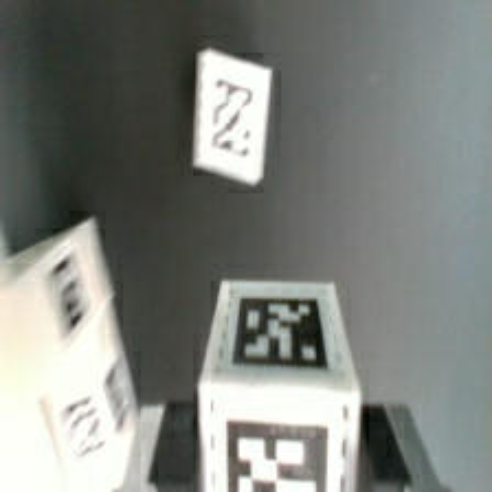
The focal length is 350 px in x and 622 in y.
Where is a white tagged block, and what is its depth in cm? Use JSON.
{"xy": [233, 95], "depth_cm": 16.7}
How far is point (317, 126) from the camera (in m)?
0.20
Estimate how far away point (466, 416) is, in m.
0.22
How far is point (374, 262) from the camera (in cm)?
20.8
